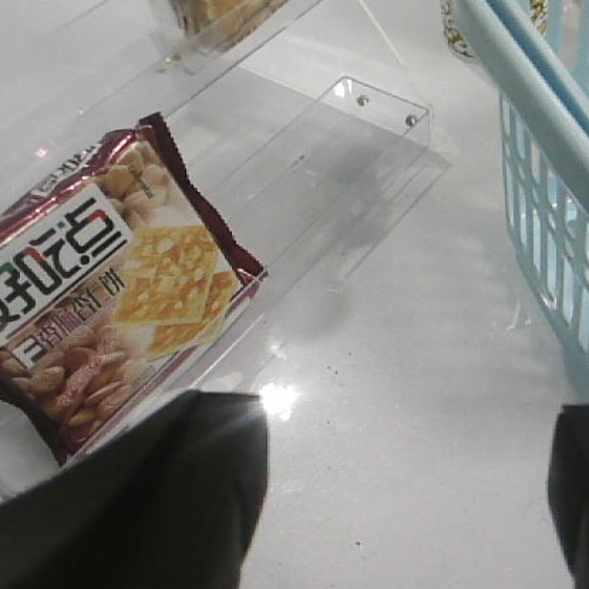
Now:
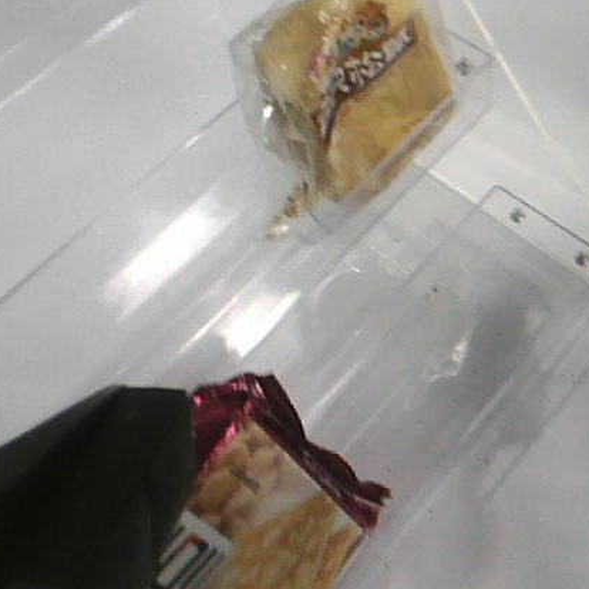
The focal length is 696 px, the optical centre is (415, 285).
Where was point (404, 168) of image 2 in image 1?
[261, 23]
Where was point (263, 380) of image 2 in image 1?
[152, 119]
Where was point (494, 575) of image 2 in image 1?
[349, 321]
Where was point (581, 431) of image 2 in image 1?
[414, 231]
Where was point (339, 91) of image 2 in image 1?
out of view
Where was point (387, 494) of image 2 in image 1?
[263, 271]
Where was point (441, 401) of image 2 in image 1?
[308, 224]
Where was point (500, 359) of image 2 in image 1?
[353, 195]
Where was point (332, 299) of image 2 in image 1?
[221, 171]
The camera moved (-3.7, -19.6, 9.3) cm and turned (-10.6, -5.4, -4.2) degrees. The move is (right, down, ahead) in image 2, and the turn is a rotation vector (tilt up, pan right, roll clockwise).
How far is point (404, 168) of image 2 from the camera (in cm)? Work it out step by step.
Same point in image 1: (261, 23)
Lens distortion: small
With the camera's turn undone = (261, 23) rotated by (10.6, 5.4, 4.2) degrees = (343, -141)
Shift in y = -141 - 168 = -309 px
Pixels from centre = -141 - 285 = -426 px
Depth = (focal length × move down - pixels from centre × move ahead) / shift = (696 × (-19.6) - (-426) × 9.3) / (-309) = (-13641.6 - (-3961.8)) / (-309) = -9679.8 / (-309) = 31.3 cm
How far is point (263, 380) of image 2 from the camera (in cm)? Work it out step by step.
Same point in image 1: (152, 119)
Lens distortion: small
With the camera's turn undone = (152, 119) rotated by (10.6, 5.4, 4.2) degrees = (228, -35)
Shift in y = -35 - 380 = -415 px
Pixels from centre = -35 - 285 = -320 px
Depth = (focal length × move down - pixels from centre × move ahead) / shift = (696 × (-19.6) - (-320) × 9.3) / (-415) = (-13641.6 - (-2976)) / (-415) = -10665.6 / (-415) = 25.7 cm
